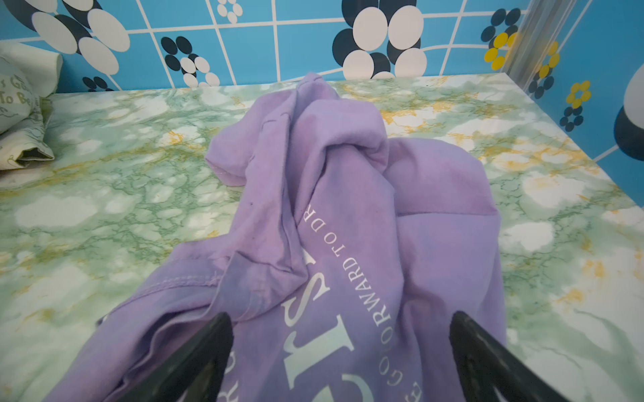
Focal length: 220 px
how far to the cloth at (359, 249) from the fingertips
The cloth at (359, 249) is 5.3 centimetres away.
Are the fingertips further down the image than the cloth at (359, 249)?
Yes.
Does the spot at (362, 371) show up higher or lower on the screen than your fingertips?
The spot at (362, 371) is lower in the picture.
